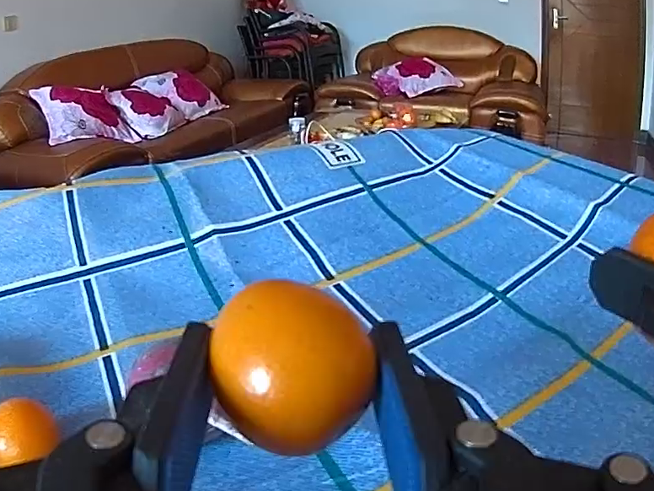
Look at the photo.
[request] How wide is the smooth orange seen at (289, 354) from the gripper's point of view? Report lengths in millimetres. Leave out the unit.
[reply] 35
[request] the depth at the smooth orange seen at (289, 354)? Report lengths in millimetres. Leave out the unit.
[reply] 95
